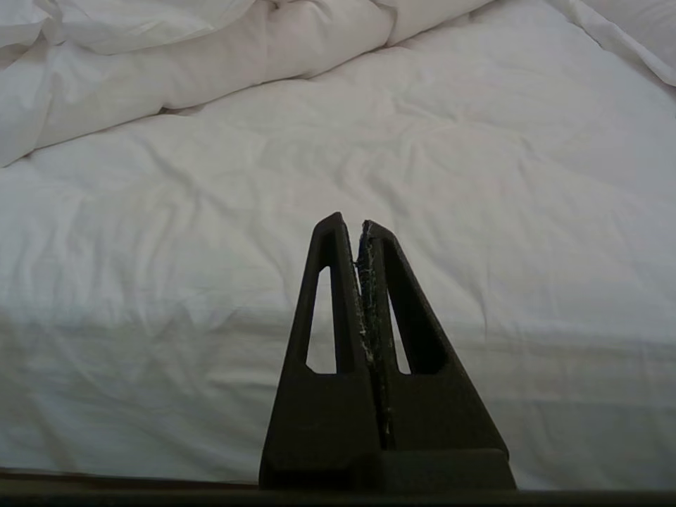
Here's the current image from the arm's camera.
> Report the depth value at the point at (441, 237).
390 millimeters
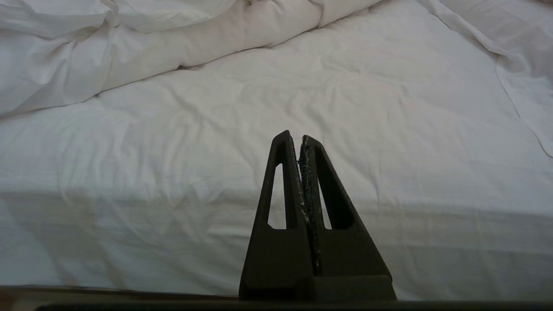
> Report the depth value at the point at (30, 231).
425 millimeters
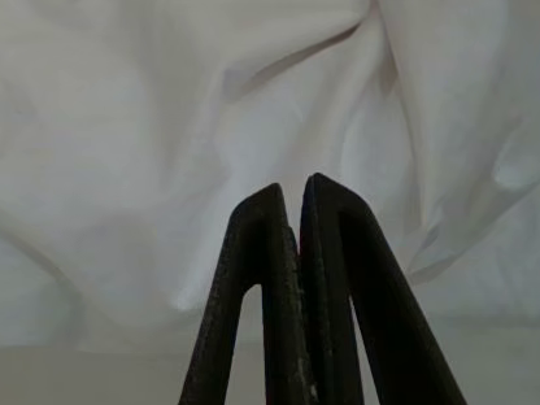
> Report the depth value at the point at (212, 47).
293 millimeters
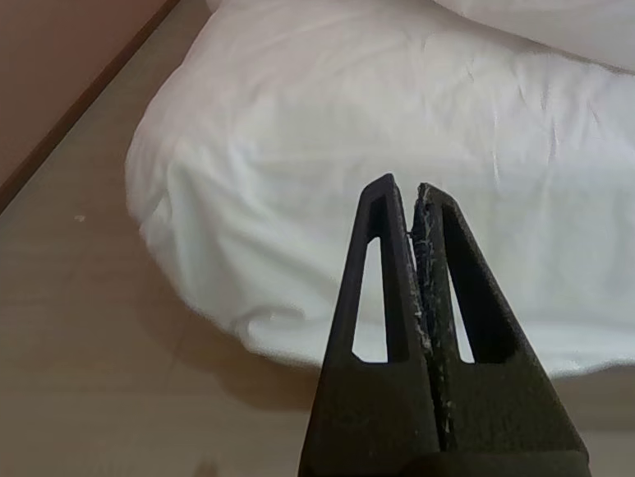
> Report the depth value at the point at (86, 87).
1684 millimeters
